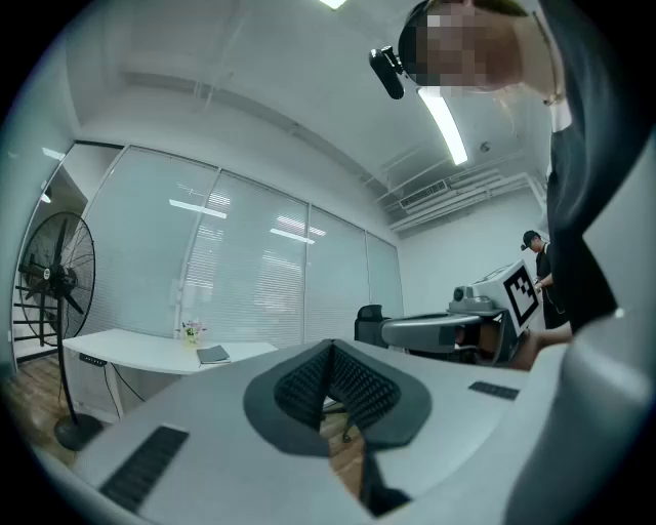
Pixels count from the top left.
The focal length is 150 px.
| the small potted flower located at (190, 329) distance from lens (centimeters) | 68 |
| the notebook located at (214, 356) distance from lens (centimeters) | 62 |
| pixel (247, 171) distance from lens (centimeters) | 136 |
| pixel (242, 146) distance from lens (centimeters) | 137 |
